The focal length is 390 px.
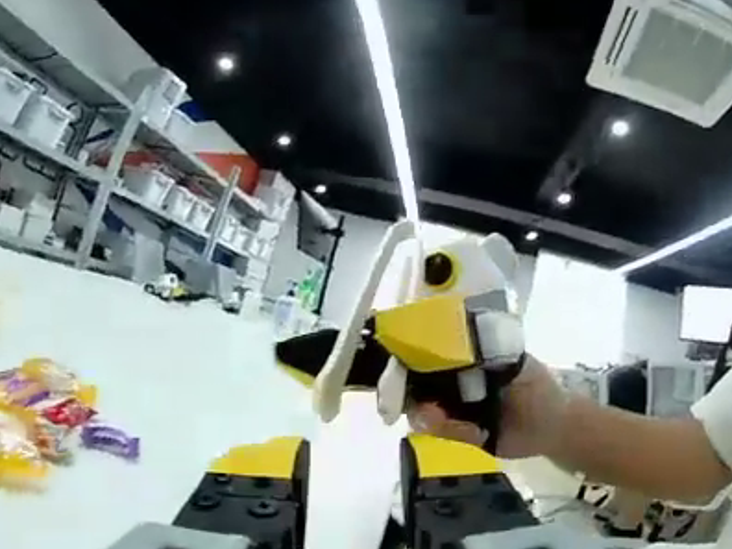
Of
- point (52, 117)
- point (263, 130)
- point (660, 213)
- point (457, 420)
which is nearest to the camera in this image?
point (457, 420)

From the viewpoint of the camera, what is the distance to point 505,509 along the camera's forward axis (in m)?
0.070

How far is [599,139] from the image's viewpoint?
2663 millimetres

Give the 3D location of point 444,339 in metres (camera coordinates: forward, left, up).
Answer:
(0.125, -0.026, -0.021)

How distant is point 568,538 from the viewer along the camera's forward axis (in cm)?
5.3

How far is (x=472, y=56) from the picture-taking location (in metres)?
2.321

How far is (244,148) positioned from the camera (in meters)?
4.554

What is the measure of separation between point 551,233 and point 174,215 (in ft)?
14.363

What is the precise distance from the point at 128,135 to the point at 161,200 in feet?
2.122

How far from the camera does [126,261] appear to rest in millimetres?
2393

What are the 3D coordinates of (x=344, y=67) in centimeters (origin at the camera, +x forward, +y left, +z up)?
(288.4, 16.6, 169.7)

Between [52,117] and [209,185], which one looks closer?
[52,117]

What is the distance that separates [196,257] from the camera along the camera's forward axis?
3.509 meters

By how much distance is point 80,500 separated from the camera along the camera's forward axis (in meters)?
0.138

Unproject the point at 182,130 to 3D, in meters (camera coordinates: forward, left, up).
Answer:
(2.866, 1.544, 1.210)

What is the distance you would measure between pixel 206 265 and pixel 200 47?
2.030m

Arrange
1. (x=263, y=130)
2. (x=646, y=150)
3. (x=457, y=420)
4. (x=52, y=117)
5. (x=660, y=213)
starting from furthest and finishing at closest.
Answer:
1. (x=263, y=130)
2. (x=660, y=213)
3. (x=646, y=150)
4. (x=52, y=117)
5. (x=457, y=420)

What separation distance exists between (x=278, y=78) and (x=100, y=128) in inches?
66.59

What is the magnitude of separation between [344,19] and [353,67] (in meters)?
0.570

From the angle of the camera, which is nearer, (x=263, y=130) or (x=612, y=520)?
(x=612, y=520)

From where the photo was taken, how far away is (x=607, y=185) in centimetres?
328.3

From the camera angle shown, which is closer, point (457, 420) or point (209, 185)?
point (457, 420)

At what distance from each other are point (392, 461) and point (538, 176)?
387.5cm
